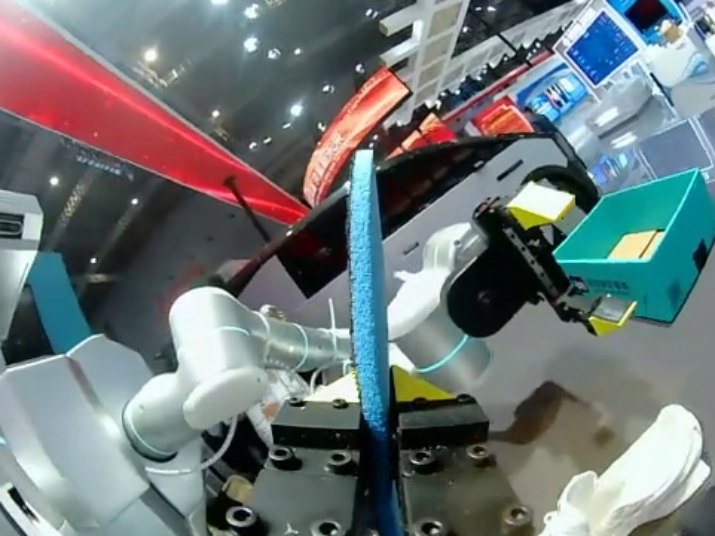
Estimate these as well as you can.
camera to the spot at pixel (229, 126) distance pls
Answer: 5.5 m
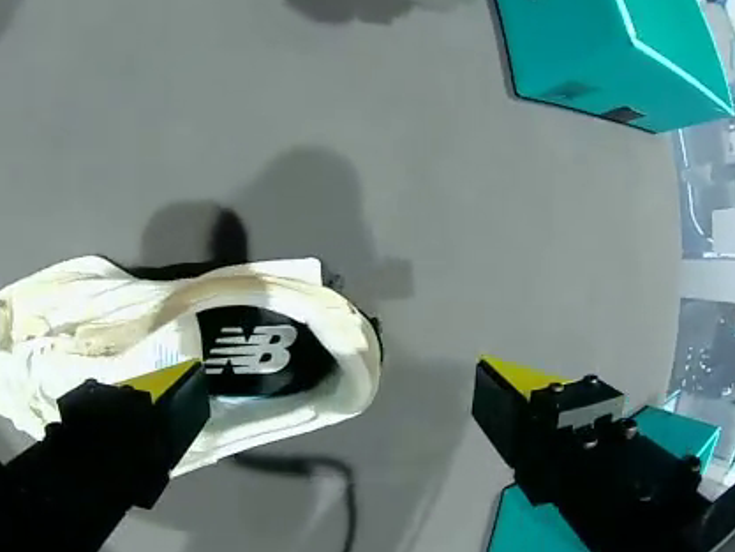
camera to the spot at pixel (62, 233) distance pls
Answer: 0.2 m
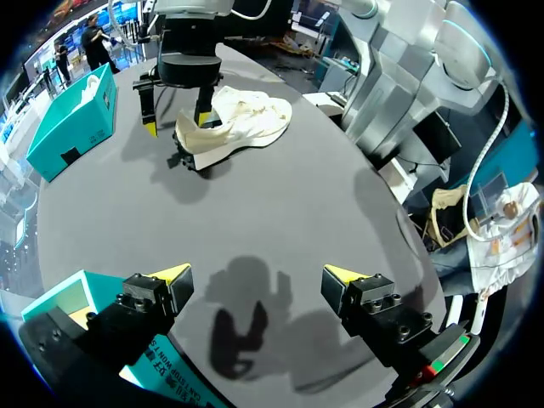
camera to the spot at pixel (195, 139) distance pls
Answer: 0.3 m
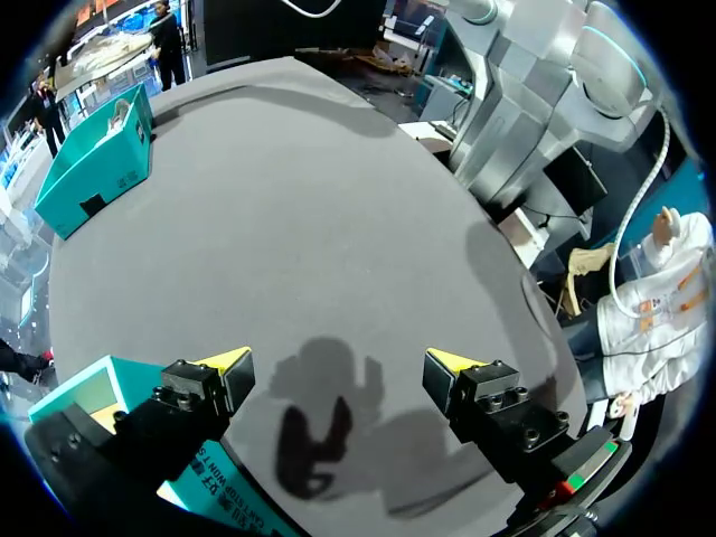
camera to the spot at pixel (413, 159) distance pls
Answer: 0.5 m
